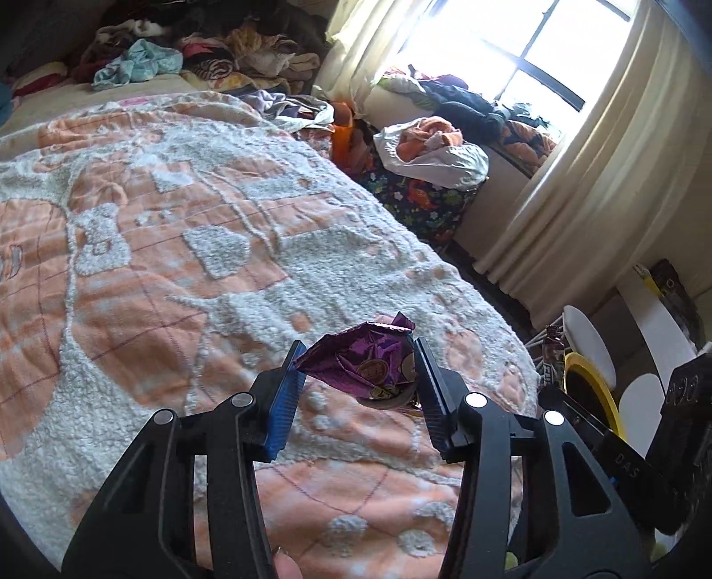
pixel (386, 300) depth estimate:
0.245 m
the crumpled purple wrapper @ (365, 356) camera distance:
0.107 m
estimated depth of pixel (221, 351):
0.141 m
nearest pick (pixel (423, 192), pixel (404, 295)):
pixel (404, 295)
depth to pixel (300, 188):
0.299 m
depth of pixel (340, 267):
0.246 m
lens-to-pixel (384, 209) distance:
0.352 m
pixel (386, 300) / the crumpled purple wrapper @ (365, 356) distance:
0.141 m
